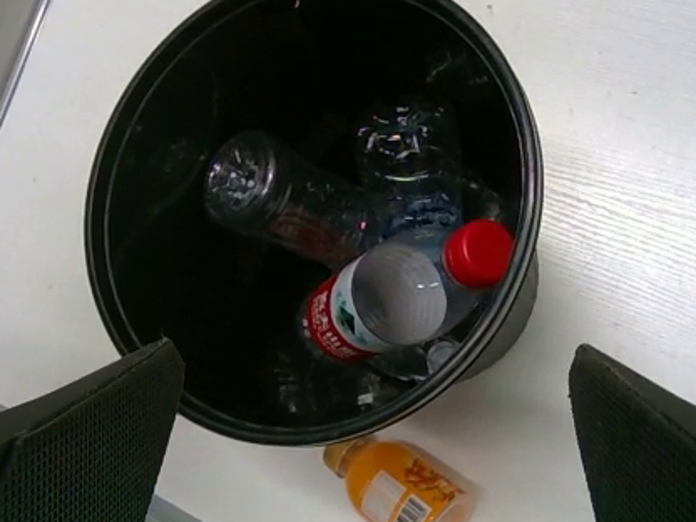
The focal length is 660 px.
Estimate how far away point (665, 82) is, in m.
0.530
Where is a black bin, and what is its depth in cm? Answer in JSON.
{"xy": [293, 51], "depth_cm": 38.1}
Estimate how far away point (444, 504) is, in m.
0.474
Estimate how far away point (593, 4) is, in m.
0.557
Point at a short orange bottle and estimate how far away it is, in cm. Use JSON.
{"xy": [402, 491], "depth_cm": 48.2}
